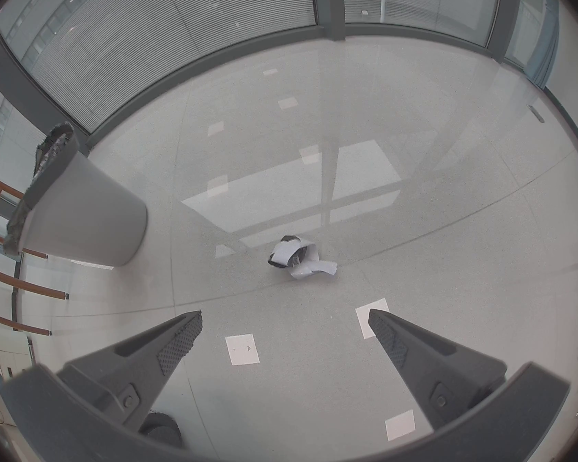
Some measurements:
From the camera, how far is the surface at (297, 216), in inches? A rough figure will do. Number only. 10
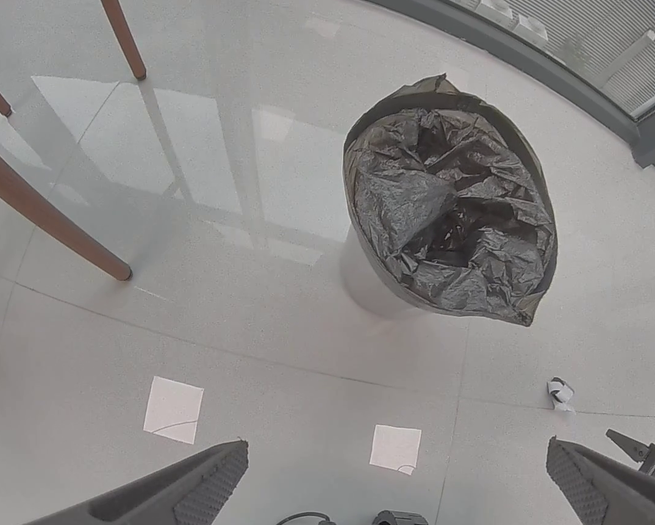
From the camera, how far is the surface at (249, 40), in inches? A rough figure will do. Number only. 25
